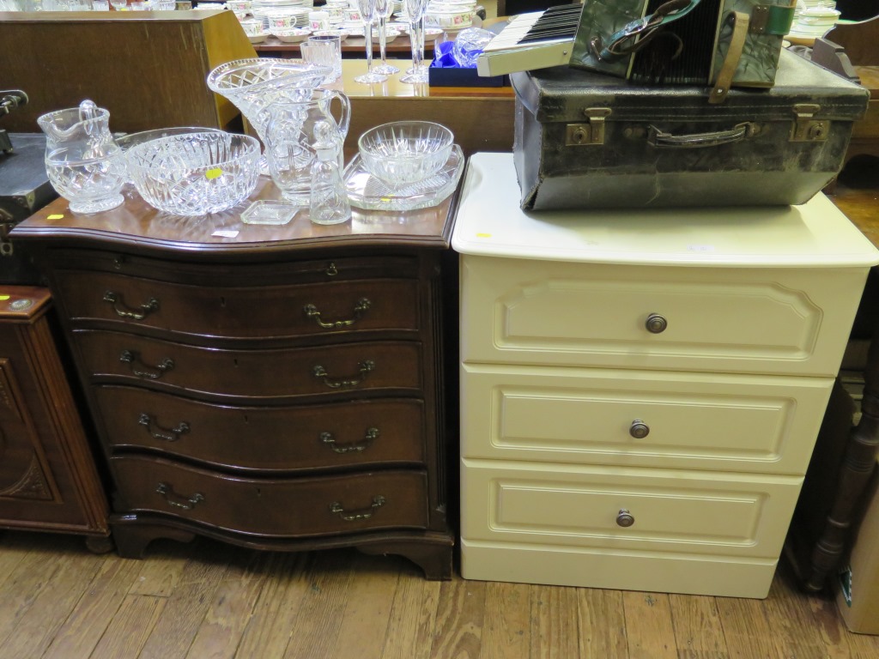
Operator: how far the glass pitcher located at x=301, y=140 from the black leather suitcase located at x=679, y=140
Robot: Approximately 0.71 metres
Operator: how far the small glass bowl located at x=195, y=172 from pixel x=554, y=301
Robot: Approximately 0.70 metres
Operator: how far pixel x=103, y=171 from pixel x=484, y=547
Robot: Approximately 1.06 metres
Operator: For this image, determine the depth of the glass pitcher located at x=301, y=140.
Robot: Approximately 2.00 metres
